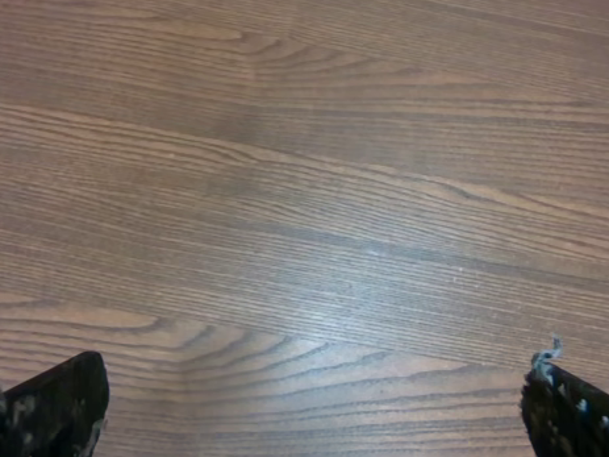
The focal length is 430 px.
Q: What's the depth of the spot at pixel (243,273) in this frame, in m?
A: It's 0.355 meters away.
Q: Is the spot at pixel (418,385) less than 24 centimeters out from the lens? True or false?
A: False
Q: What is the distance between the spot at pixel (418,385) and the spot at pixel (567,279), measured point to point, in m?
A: They're about 0.171 meters apart.
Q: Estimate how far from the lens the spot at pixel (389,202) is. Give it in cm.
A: The spot at pixel (389,202) sits about 38.5 centimeters away.
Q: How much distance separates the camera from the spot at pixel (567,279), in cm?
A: Estimated at 37.6 centimeters.
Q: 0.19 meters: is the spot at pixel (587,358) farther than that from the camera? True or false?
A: True
